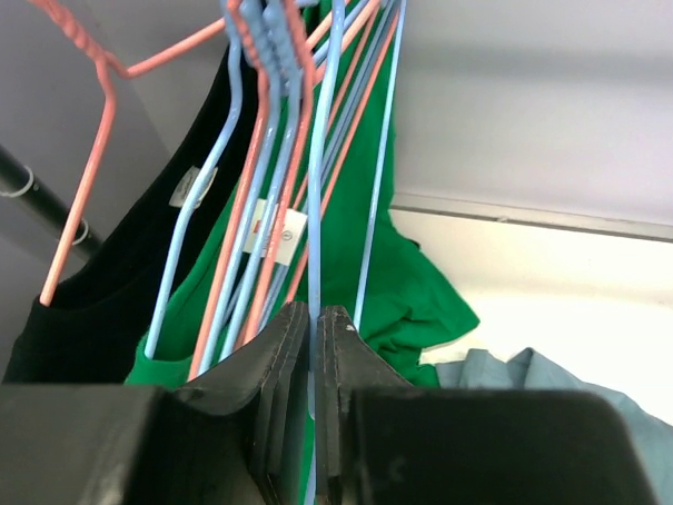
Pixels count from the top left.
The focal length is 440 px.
**Estimate the extra distance from the camera to the spot at pixel [587, 214] compared with the spot at pixel [660, 429].
a) 87 millimetres
b) 174 millimetres
c) 698 millimetres
d) 348 millimetres**
b) 174 millimetres

**Assess if the spot at pixel [671, 309] is at a larger distance from the camera than the spot at pixel [350, 333].
a) Yes
b) No**
a) Yes

**depth of the spot at pixel [593, 347]
a) 885 millimetres
b) 1402 millimetres
c) 558 millimetres
d) 352 millimetres**
c) 558 millimetres

**Say how much deeper the spot at pixel [91, 213] sits than the spot at pixel [426, 32].
a) 89 millimetres
b) 150 millimetres**
a) 89 millimetres

**Work out how far the spot at pixel [671, 309] is from the spot at pixel [350, 333].
a) 1707 millimetres
b) 651 millimetres
c) 1054 millimetres
d) 2765 millimetres**
b) 651 millimetres

